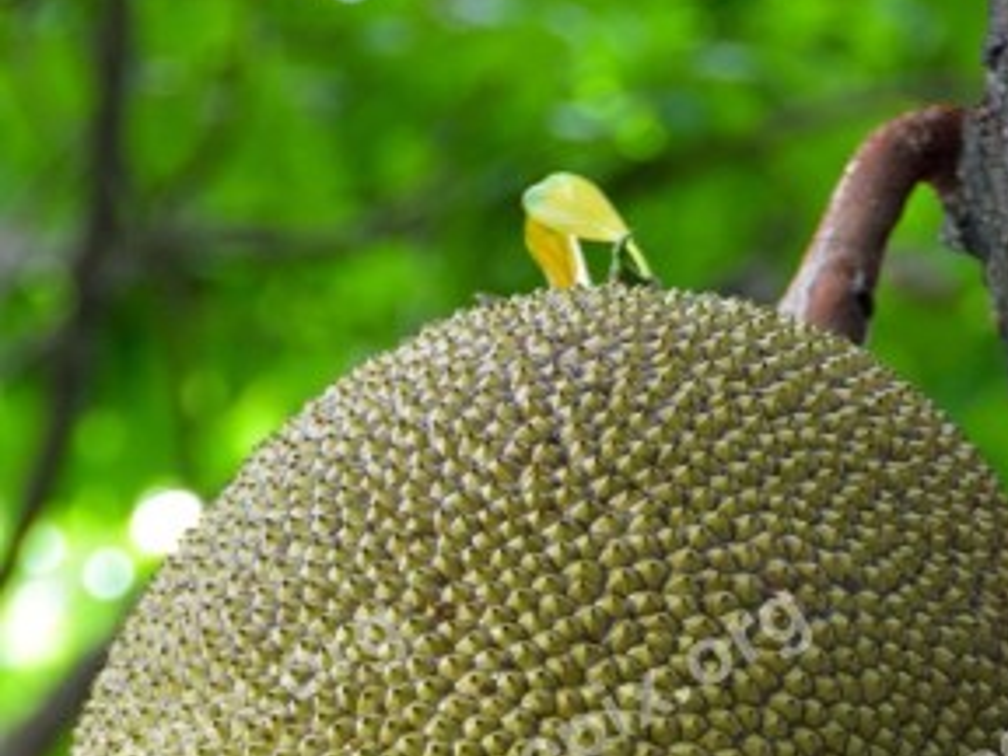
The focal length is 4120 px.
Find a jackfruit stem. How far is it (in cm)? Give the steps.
Position in the image: (873, 218)
Edge pixels: (810, 323), (939, 106)
Size in pixels = sqrt((939 - 810)^2 + (323 - 106)^2) = 252 px
Real size: about 8.1 cm
Depth = focal length * real size / size in pixels = 4120 * 8.1 / 252 = 132.4 cm
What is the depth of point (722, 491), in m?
1.143
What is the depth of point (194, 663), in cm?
117.5
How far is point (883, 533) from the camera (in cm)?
115.0
